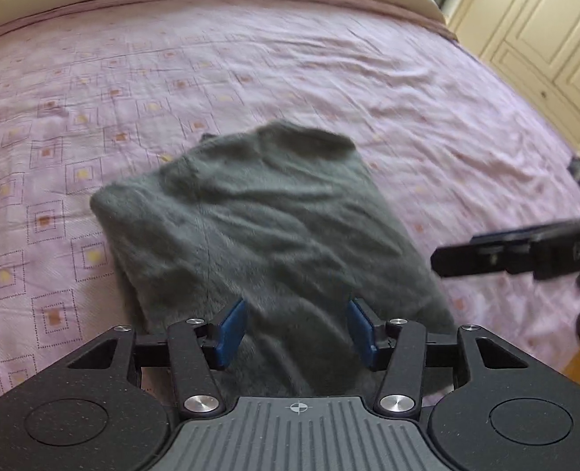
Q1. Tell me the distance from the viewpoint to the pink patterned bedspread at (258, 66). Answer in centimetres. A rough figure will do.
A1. Roughly 41 centimetres from the viewpoint.

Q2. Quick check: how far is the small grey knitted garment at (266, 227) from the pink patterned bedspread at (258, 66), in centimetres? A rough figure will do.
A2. Close to 30 centimetres.

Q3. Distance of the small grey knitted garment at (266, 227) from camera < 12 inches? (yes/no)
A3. yes

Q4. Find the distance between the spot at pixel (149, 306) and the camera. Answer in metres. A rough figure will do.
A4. Looks like 0.17 metres.

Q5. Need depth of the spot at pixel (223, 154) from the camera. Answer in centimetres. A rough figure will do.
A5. 26 centimetres, roughly.

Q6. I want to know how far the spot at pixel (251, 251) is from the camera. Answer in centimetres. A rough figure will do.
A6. It's roughly 20 centimetres from the lens.

